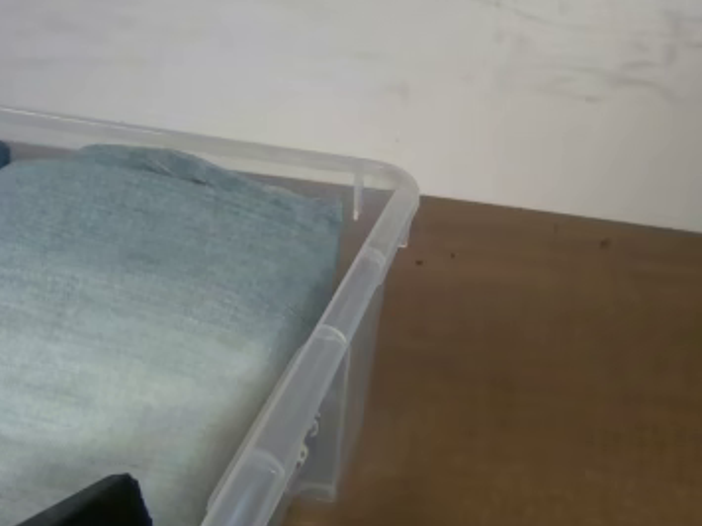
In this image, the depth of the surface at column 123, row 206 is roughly 0.278 m.
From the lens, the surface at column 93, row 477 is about 0.204 m away.
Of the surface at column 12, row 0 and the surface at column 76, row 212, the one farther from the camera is the surface at column 12, row 0.
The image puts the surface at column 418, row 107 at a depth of 0.594 m.
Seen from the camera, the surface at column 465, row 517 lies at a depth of 0.300 m.
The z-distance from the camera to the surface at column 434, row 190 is 0.629 m.
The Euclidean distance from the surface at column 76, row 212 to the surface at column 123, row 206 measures 0.017 m.
